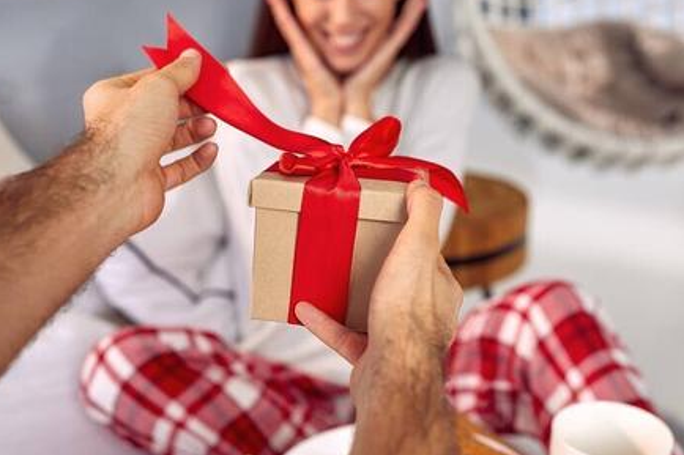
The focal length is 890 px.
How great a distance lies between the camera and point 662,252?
2.54 m

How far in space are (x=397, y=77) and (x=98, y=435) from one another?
0.70 meters

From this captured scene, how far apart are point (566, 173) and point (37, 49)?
6.94ft

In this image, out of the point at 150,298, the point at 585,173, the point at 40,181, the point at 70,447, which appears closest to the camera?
the point at 40,181

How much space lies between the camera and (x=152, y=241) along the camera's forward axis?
1.33 m

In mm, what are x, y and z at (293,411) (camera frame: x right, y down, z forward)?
(-60, 233, 1145)

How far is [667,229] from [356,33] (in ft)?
5.59

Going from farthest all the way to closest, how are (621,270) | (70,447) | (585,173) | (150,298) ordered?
(585,173), (621,270), (150,298), (70,447)

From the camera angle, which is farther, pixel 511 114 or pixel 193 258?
pixel 511 114

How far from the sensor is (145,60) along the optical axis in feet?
5.06

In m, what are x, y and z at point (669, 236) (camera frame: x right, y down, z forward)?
(0.98, 0.03, 2.64)

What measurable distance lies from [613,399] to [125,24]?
3.47ft

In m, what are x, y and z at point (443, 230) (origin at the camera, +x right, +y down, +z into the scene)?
(0.15, 0.00, 1.30)

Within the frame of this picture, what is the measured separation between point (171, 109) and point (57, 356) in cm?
68

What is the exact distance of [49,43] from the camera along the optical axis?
1502 millimetres

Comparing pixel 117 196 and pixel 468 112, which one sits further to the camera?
pixel 468 112

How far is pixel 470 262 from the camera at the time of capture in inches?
58.2

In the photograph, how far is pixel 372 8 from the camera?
1.32 metres

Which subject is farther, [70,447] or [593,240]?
[593,240]

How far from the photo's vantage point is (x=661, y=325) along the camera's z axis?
213 centimetres

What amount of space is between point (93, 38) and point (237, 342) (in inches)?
23.4

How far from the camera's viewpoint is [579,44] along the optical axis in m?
3.02

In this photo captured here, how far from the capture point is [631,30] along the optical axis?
3.12m
